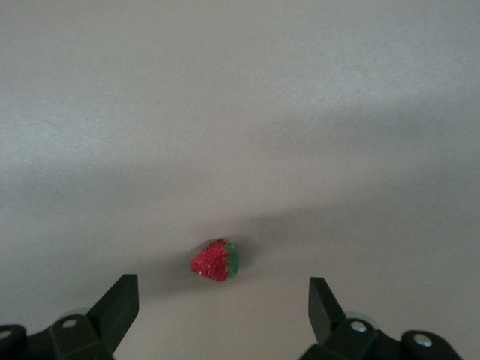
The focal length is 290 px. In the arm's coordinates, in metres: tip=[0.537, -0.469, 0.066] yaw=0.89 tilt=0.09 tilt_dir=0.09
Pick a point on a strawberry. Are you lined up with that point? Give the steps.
Strawberry: pixel (215, 260)
Where the gripper would land: (224, 259)
Error right in the picture ≈ -0.006 m
Error up in the picture ≈ -0.001 m
Picture right, in the arm's axes = (cos(yaw), sin(yaw)) = (cos(0.89), sin(0.89)) = (0.629, 0.777)
Picture up, in the arm's axes = (-sin(yaw), cos(yaw)) = (-0.777, 0.629)
Move = error right × picture right + error up × picture up = -0.006 × (0.629, 0.777) + (-0.001) × (-0.777, 0.629) = (-0.003, -0.005) m
New position = tip + move = (0.537, -0.469) + (-0.003, -0.005) = (0.534, -0.474) m
Distance to move = √((-0.003)² + (-0.005)²) = 0.006 m
Lined up (within 0.02 m)? 0.006 < 0.02, so yes
